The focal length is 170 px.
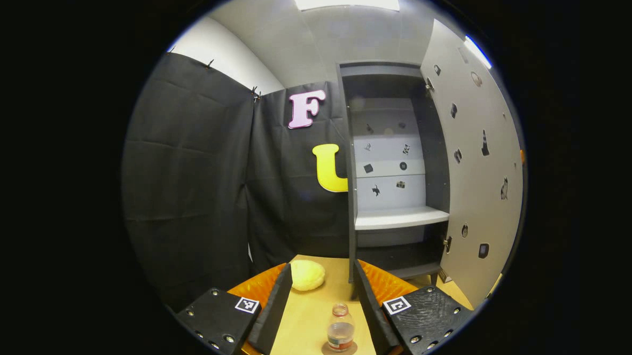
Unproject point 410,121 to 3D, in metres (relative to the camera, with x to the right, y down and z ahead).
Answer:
(0.485, -0.329, 0.738)

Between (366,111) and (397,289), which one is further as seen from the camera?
(366,111)

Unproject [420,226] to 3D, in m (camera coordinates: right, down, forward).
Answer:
(0.509, 0.271, 0.688)

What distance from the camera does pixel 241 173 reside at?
116.3cm

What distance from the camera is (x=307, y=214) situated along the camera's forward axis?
0.999 metres

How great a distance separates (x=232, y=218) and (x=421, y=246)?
3.713ft

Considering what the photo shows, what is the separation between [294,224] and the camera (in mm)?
1020

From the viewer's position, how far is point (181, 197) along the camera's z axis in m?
0.709

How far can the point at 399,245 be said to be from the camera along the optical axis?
2.277ft

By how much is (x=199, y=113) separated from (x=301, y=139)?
2.394 feet

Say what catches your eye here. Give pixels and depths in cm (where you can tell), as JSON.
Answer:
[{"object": "round coaster", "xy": [340, 351]}, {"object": "wooden table", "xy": [307, 323]}, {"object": "bottle", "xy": [341, 329]}, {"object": "cabinet", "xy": [390, 168], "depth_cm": 77.2}]

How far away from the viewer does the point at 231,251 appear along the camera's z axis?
36.82 inches

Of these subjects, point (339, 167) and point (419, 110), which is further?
point (339, 167)

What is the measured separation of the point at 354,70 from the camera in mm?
548

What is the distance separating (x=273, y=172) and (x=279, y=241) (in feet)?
1.737

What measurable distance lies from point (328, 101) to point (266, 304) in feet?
4.105

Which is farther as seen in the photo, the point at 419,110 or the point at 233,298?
the point at 419,110

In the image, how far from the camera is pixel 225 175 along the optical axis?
3.395 ft
